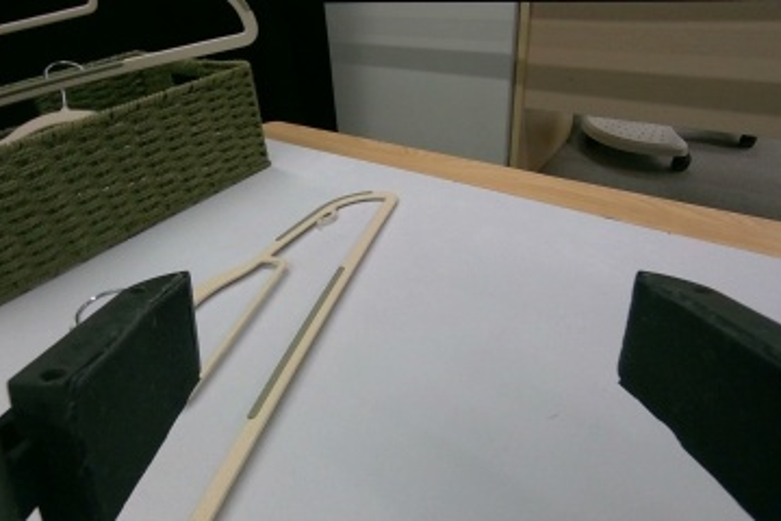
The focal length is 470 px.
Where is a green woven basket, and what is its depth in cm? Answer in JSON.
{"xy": [27, 207], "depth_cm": 38.8}
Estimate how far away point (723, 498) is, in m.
0.21
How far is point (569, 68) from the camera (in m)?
1.34
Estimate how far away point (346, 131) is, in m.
1.75
